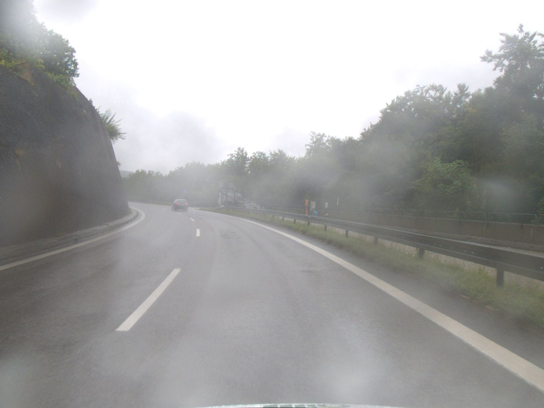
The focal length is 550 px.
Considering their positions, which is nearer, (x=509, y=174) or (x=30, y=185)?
(x=30, y=185)

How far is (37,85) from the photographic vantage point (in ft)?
79.8

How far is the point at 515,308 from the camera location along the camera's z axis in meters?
7.10

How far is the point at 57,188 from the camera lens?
2312cm

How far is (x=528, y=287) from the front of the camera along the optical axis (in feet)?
27.7

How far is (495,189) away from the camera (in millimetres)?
37802

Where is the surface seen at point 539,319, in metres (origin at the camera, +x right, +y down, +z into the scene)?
(3.14, 1.29, 6.42)

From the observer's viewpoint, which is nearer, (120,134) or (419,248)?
(419,248)

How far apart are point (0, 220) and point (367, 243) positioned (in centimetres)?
1117

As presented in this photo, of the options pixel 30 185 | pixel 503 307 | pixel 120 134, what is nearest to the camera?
pixel 503 307

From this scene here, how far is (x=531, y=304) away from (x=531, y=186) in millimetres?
28169

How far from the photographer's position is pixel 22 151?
63.9ft

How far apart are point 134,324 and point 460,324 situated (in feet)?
13.4

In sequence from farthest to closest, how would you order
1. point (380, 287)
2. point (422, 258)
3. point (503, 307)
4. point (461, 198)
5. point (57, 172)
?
point (461, 198), point (57, 172), point (422, 258), point (380, 287), point (503, 307)

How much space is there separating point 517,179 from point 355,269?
2579 cm

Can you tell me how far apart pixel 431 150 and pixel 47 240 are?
4281 cm

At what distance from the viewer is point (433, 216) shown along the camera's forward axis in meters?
35.3

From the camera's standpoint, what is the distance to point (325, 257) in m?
15.2

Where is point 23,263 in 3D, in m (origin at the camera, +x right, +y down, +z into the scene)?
(-6.04, 1.38, 13.43)

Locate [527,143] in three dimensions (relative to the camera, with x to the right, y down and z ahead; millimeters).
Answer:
(15059, -3365, 32185)

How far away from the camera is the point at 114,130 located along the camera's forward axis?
60.9 m

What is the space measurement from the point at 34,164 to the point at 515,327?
61.8ft

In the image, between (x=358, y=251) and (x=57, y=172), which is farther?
(x=57, y=172)
